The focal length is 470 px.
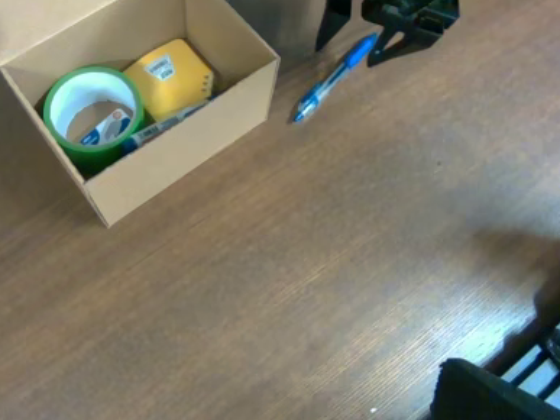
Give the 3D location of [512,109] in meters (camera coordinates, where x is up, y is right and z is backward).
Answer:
(0.104, 0.239, -0.527)

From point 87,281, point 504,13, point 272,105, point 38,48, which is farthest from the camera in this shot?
point 504,13

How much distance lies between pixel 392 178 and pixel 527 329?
17.7 cm

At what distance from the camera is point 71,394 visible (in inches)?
14.50

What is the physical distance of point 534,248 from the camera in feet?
1.56

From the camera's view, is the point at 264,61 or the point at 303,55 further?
the point at 303,55

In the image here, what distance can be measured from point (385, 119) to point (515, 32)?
19.5cm

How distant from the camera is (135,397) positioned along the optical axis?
1.232ft

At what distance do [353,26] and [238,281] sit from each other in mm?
315

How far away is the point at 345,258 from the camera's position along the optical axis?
1.458 feet

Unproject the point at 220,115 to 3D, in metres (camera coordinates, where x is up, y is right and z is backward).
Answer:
(0.080, -0.051, -0.395)

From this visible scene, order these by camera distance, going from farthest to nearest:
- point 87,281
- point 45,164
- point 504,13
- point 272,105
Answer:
1. point 504,13
2. point 272,105
3. point 45,164
4. point 87,281

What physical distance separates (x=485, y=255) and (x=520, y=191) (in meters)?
0.08

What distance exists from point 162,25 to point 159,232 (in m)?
0.21

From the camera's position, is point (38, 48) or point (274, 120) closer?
point (38, 48)

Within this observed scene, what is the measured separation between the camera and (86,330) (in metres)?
0.39

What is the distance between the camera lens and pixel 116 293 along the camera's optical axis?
1.320 ft

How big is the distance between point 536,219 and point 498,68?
17.1cm

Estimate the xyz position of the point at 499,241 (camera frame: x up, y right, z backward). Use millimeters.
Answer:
(-30, 204, -473)

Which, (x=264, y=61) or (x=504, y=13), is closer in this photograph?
(x=264, y=61)

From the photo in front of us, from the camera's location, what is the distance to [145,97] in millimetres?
456

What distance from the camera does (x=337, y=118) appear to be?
495 millimetres

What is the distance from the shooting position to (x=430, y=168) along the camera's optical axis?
48.9 cm
